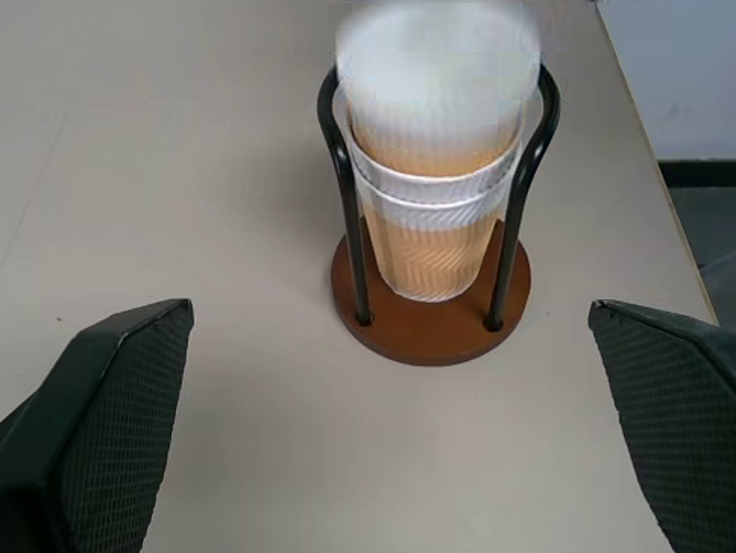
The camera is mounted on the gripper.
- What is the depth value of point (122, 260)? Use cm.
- Close to 34.6 cm.
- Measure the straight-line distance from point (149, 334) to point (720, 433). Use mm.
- I'd say 73 mm.
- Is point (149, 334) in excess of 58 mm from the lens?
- Yes.
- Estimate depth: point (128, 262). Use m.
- Roughly 0.345 m from the viewpoint.
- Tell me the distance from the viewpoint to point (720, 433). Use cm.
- Estimated at 7.2 cm.
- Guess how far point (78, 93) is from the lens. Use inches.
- Point (78, 93) sits about 17.0 in away.
